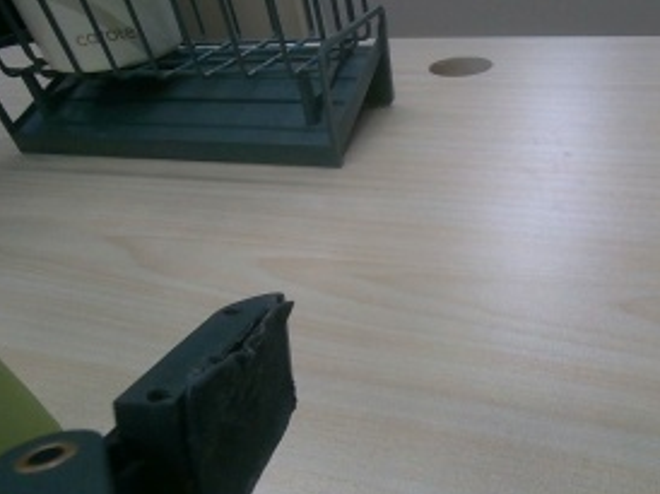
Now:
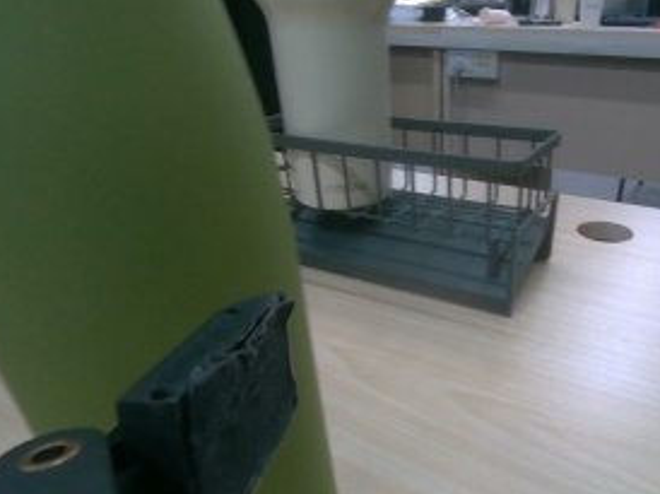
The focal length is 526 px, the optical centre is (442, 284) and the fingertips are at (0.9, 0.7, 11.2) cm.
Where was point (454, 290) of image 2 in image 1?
[265, 147]
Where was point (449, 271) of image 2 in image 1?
[258, 126]
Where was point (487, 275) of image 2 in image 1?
[305, 123]
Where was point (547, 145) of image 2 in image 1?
out of view
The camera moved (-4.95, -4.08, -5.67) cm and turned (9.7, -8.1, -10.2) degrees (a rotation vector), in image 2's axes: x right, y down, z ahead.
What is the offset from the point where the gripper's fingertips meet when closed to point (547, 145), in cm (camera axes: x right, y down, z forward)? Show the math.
Match in image 1: out of view, so can't triangulate
Depth ≈ 34.1 cm
Right of the camera = (x − centre x) × depth ÷ focal length = (547 − 442) × 34.1 ÷ 526 = 6.8 cm
Down from the camera = (y − centre y) × depth ÷ focal length = (145 − 284) × 34.1 ÷ 526 = -9.0 cm
From the fingertips = (right, down, depth) − fingertips = (6.8, -9.0, 34.1) − (0.9, 0.7, 11.2) = (5.9, -9.7, 22.9) cm
Between the fingers? no
